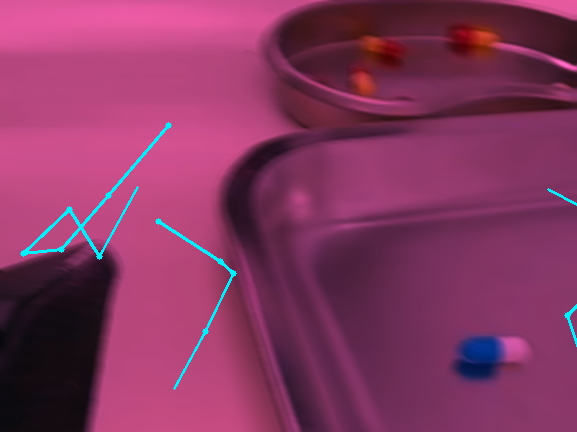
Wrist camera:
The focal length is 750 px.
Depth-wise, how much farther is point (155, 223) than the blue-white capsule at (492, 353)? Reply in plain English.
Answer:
Point (155, 223) is farther from the camera than the blue-white capsule at (492, 353) by 5.9 centimeters.
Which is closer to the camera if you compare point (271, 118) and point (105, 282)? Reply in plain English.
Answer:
Between point (271, 118) and point (105, 282), the one that comes first in depth is point (105, 282).
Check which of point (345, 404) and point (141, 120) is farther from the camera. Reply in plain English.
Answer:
Between point (141, 120) and point (345, 404), the one that lies farther from the camera is point (141, 120).
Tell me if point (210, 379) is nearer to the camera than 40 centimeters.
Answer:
yes
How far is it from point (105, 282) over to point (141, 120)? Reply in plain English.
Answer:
As the crow flies, point (105, 282) to point (141, 120) is 23.7 centimeters.
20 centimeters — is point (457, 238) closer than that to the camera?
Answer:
no
